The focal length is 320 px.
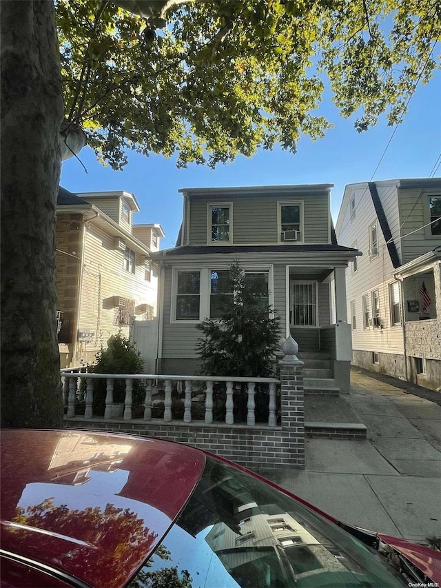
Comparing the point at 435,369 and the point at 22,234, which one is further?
the point at 435,369

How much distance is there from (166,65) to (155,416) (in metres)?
6.57

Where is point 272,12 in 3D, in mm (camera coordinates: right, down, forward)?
(858, -4635, 5230)

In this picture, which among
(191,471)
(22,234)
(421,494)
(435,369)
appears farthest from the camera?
(435,369)

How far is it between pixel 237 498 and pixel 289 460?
3.12m

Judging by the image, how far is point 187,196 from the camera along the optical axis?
10250 mm

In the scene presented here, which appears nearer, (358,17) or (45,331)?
(45,331)

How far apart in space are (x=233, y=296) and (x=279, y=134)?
4629mm

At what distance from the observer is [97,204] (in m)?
13.4

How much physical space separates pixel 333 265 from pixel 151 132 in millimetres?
5643

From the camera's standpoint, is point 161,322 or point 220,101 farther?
point 161,322

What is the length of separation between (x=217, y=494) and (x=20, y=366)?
2.22m

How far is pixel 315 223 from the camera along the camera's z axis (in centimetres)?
981

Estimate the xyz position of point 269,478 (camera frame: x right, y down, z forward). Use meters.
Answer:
(0.60, 2.22, 3.83)

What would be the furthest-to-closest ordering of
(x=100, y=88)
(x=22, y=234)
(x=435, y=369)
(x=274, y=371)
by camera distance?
(x=435, y=369) > (x=100, y=88) > (x=274, y=371) > (x=22, y=234)

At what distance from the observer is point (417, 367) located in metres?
10.1

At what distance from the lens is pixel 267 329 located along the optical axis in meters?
4.82

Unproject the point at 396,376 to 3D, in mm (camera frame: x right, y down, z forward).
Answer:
(6229, 2926, 11227)

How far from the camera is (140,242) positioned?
15.5m

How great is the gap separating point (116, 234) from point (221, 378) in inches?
404

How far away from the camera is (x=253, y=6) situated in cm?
494

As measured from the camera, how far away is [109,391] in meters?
4.52

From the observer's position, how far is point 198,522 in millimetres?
1031
